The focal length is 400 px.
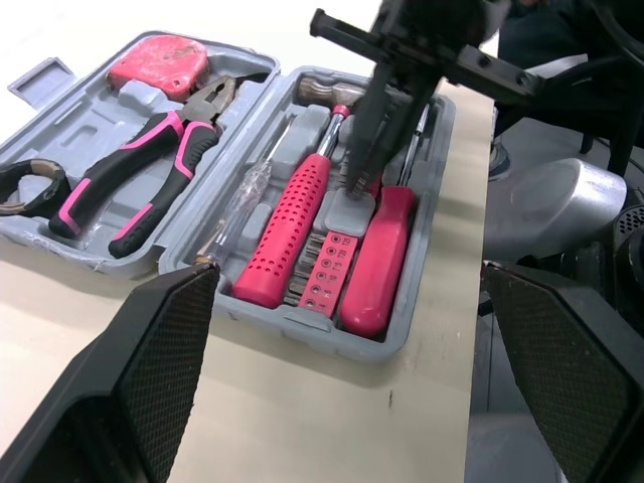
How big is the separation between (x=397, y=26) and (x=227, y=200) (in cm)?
11.9

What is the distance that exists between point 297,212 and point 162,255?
71 millimetres

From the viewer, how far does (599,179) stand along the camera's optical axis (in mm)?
324

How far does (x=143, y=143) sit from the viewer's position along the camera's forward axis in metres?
0.235

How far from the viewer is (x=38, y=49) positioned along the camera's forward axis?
32.2cm

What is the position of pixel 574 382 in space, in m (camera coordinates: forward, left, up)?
(0.067, -0.043, -0.024)

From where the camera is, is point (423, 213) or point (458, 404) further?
point (423, 213)

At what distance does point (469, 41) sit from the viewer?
172 millimetres

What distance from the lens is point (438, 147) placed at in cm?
24.3

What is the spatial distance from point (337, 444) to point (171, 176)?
0.163m

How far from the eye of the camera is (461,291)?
0.196 meters

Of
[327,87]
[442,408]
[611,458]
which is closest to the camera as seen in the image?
[611,458]

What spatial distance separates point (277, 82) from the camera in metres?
0.281

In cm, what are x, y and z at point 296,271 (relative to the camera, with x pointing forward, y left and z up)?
(19.7, 1.3, -1.5)

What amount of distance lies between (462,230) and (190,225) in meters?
0.144

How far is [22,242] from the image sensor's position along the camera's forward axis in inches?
7.97

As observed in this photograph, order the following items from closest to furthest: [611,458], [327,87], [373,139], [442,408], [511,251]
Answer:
[611,458]
[442,408]
[373,139]
[327,87]
[511,251]

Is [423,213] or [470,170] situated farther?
[470,170]

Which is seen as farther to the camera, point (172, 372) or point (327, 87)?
point (327, 87)

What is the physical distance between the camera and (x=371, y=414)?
164mm

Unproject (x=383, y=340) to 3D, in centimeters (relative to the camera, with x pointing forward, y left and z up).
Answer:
(17.6, -2.8, -4.4)

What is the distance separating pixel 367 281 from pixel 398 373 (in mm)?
43

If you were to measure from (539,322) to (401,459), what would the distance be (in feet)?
0.347
